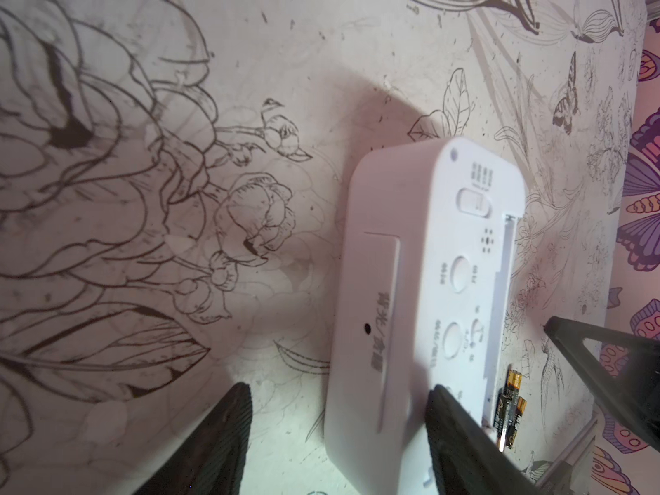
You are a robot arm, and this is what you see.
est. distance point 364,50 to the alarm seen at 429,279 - 10.0cm
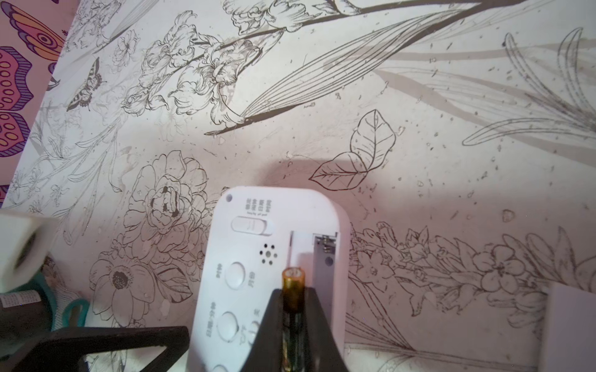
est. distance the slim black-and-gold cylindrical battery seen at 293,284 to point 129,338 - 13.3cm
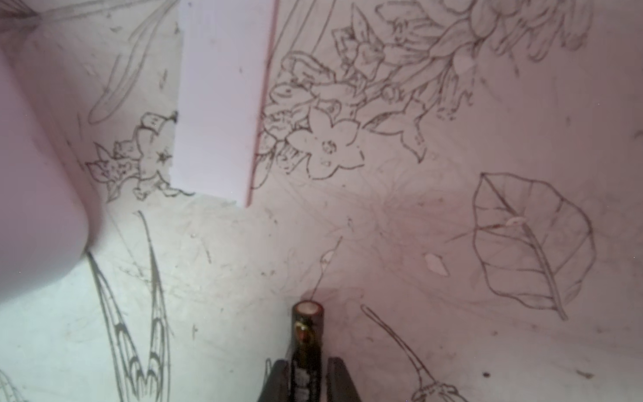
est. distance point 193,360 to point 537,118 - 13.0cm
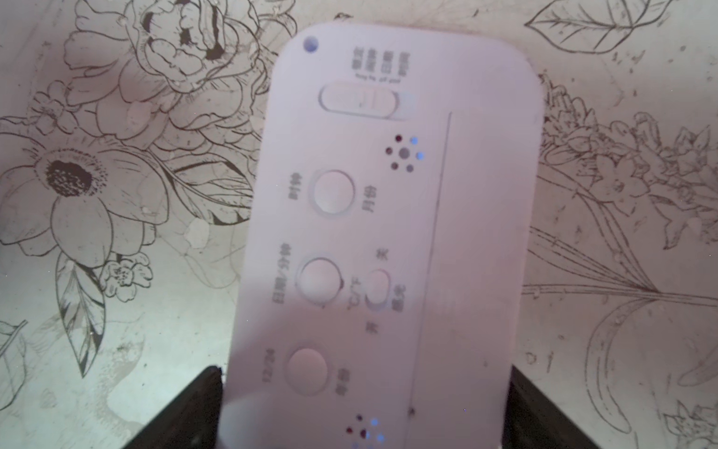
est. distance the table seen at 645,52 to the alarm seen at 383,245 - 13.5cm
